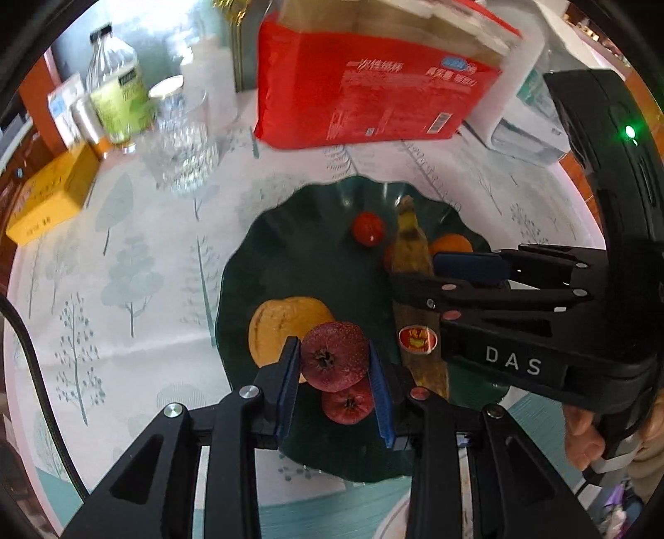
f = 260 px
Suppose the frame were flipped horizontally; would the red fruit near (335, 348) then be leftward of the small orange fruit near (450, 242)? -> no
Treated as a south-up map, would the red fruit near (335, 348) lie to the south of the red package? -> no
Imagine walking toward the camera from a point far beyond both objects along its line of sight. Which would you reach second, the red package or the red fruit near (335, 348)? -> the red fruit
If the small orange fruit near (450, 242) were picked up and set down right beside the red fruit near (335, 348), would it have moved mostly away from the camera or toward the camera? -> toward the camera
If a person looks straight into the lens, is the small orange fruit near (450, 242) on their right side relative to the red fruit near (335, 348)? -> no
